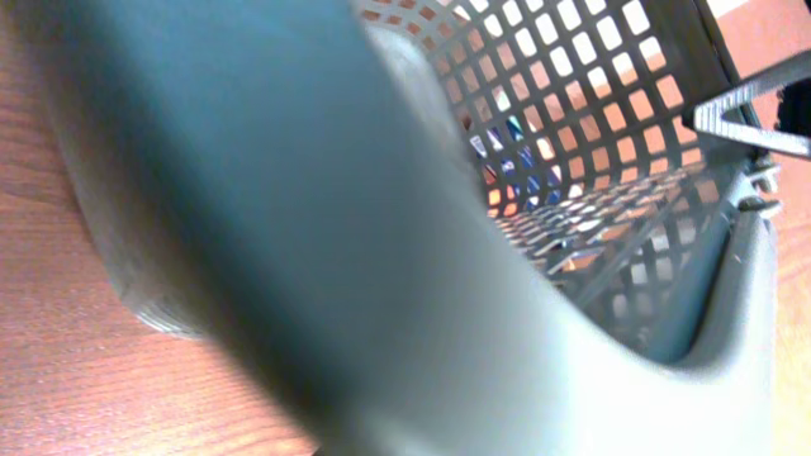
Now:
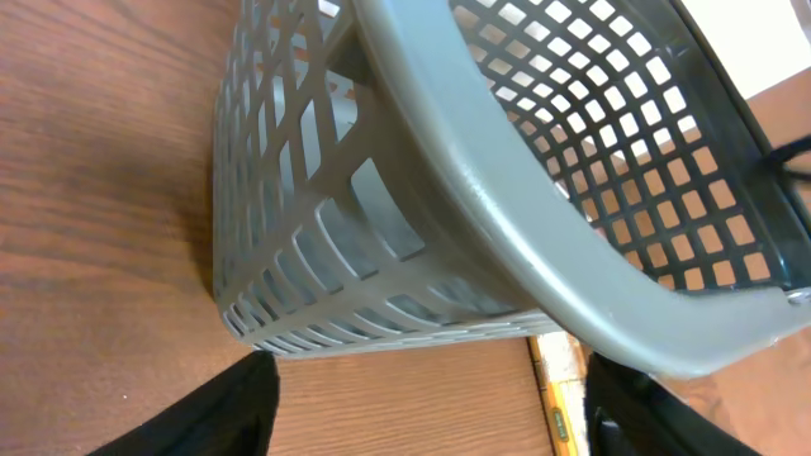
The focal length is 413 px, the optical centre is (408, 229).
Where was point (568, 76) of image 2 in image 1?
out of view
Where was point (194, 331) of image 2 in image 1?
[90, 256]
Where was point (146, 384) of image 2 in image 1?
[29, 315]
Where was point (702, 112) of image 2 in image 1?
[661, 11]
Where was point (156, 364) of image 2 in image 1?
[41, 292]
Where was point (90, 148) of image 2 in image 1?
out of view
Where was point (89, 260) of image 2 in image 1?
out of view
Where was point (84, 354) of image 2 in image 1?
out of view
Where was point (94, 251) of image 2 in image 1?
out of view
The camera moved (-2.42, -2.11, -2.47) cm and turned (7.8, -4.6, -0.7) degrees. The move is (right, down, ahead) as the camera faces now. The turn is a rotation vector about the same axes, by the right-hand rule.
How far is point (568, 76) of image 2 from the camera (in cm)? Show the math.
Match in image 1: out of view, so can't triangulate
Depth by eye ≈ 35.1 cm
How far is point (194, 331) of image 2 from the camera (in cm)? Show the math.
Match in image 1: (90, 256)
Lens distortion: small
With the camera's turn undone = (90, 256) rotated by (-7.8, 4.6, 0.7) degrees = (134, 307)
Disparity in x = 134 − 194 = -60 px
Pixels from centre = 134 − 408 = -274 px
Depth = (focal length × move right − pixels from centre × move ahead) / disparity = (413 × (-2.42) − (-274) × (-2.47)) / (-60) = (-999.46 − 676.78) / (-60) = -1676.24 / (-60) = 27.9 cm
